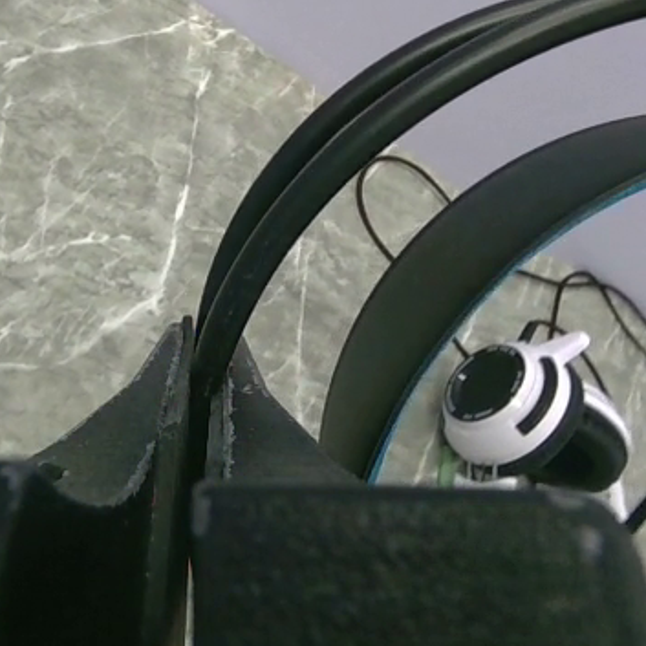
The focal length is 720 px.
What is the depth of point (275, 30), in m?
0.593
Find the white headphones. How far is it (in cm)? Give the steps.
Position in the image: (522, 416)
Edges: (447, 390), (619, 417)
Size in the image = sqrt((619 - 447)^2 + (417 - 390)^2) = 174 px
Real size ≈ 12.1 cm
Distance = focal length * real size / size in the image = 720 * 12.1 / 174 = 50.1 cm
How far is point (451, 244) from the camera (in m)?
0.130
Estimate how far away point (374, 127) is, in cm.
11.2
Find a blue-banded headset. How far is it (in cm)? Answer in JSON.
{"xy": [460, 257], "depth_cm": 12.6}
